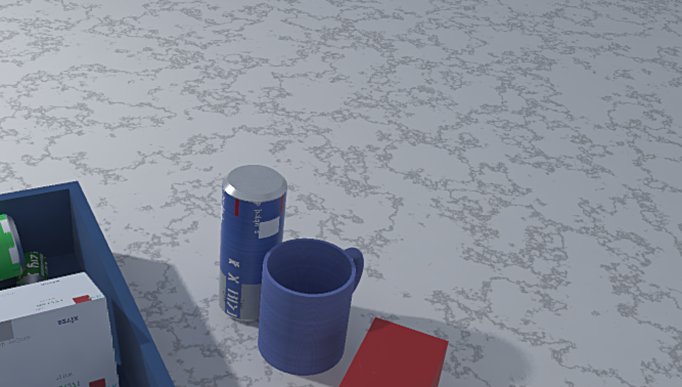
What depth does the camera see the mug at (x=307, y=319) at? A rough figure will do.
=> 65 cm.
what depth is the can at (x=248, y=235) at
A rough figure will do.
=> 67 cm.
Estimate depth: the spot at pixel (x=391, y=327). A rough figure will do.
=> 65 cm.
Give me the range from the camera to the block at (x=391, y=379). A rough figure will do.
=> 60 cm.
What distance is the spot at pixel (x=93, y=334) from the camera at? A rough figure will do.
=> 59 cm.
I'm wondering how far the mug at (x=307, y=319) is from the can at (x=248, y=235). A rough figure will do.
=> 8 cm.
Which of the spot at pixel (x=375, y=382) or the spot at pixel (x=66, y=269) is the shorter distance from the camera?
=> The spot at pixel (x=375, y=382).
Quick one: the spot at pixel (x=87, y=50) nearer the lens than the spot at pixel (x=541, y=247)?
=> No.
